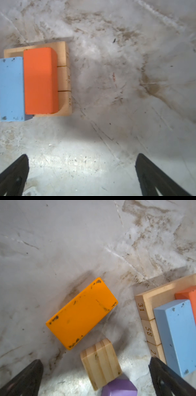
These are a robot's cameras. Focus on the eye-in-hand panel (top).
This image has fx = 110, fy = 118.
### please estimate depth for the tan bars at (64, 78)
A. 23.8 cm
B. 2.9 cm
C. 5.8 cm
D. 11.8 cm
D

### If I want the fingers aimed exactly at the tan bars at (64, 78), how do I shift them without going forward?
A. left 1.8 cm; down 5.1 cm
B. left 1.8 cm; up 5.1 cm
B

